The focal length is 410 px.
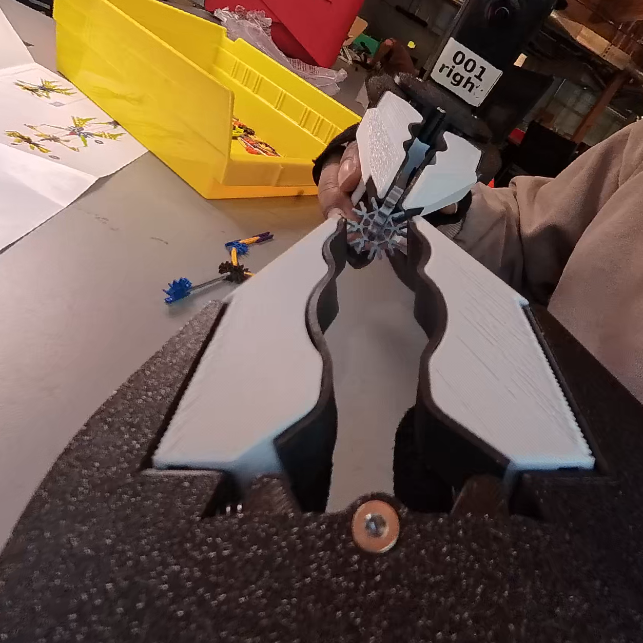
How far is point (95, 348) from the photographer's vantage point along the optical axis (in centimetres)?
22.8

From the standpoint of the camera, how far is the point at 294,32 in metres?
0.865

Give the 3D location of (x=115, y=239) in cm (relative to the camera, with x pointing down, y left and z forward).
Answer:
(-5.9, 13.4, 29.4)

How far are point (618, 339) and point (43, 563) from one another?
26.8 cm

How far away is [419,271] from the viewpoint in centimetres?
12.0

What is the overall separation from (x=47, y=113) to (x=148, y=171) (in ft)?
0.339

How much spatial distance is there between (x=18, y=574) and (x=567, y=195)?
1.329 feet

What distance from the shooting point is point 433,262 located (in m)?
0.105

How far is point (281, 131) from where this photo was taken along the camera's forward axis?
0.532 m

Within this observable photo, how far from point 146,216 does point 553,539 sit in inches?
13.25

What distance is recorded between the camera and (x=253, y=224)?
385 mm

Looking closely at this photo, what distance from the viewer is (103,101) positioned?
0.429 m

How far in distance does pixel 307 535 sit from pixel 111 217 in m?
0.311

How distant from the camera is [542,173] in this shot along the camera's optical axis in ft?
9.660

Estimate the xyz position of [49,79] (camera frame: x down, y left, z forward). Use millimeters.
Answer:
(-251, 274, 436)

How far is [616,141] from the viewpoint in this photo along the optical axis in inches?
12.07

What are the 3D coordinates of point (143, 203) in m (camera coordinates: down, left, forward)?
(-0.097, 0.137, 0.340)
